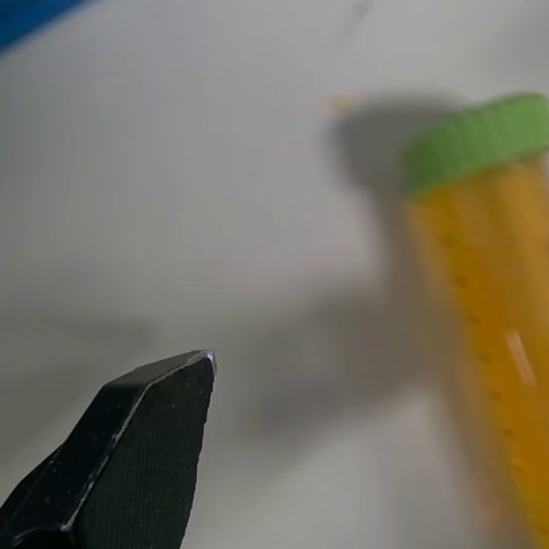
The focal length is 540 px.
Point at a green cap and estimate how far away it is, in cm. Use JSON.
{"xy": [508, 130], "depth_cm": 11.5}
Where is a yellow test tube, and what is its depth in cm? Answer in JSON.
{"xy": [490, 233], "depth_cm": 11.9}
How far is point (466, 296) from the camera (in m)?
0.125
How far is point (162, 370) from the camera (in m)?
0.083
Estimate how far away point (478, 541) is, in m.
0.130
